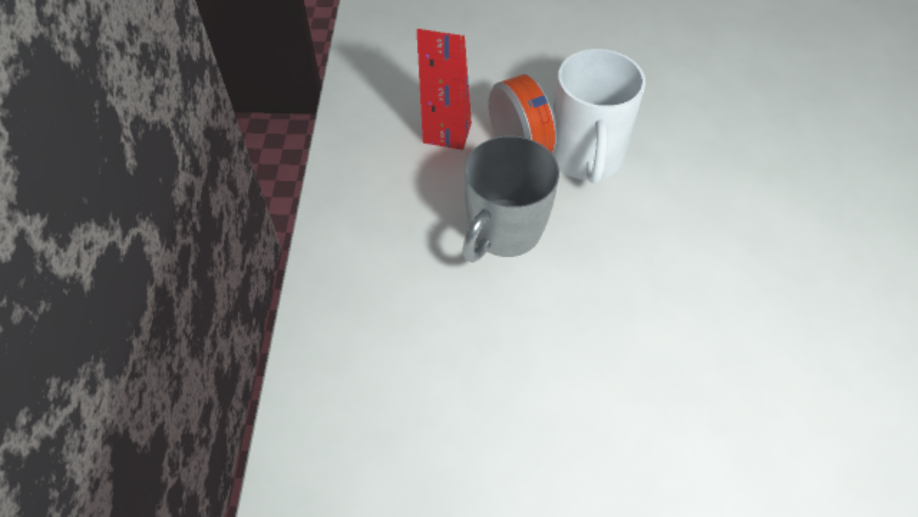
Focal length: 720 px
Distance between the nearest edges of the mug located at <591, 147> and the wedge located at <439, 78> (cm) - 8.4cm
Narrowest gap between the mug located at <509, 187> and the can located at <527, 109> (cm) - 2.2cm
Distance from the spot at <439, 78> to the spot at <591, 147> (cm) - 15.8cm
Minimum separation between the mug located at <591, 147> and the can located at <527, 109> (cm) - 0.4cm
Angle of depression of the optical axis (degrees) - 56°
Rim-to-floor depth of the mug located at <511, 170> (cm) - 8.1cm
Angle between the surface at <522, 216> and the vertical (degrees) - 1°
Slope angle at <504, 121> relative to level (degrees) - 90°
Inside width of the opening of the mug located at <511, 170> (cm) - 7.9cm
